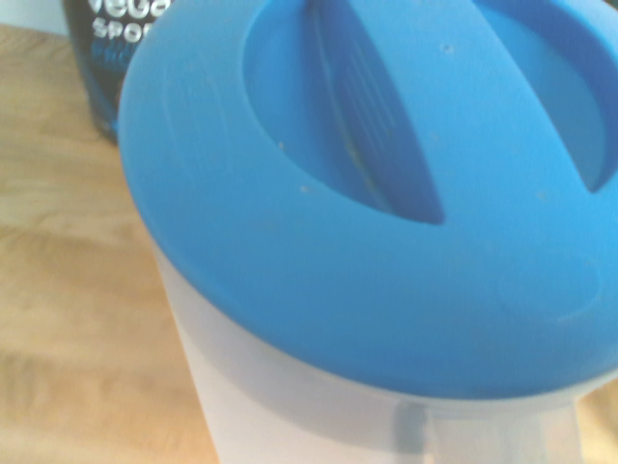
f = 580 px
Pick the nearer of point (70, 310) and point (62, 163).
point (70, 310)

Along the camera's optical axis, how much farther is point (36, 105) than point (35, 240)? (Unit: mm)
73 mm

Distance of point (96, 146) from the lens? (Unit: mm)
514 mm

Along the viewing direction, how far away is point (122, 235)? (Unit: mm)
468 mm

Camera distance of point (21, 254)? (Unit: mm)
447 mm

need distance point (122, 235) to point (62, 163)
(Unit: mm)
90 mm

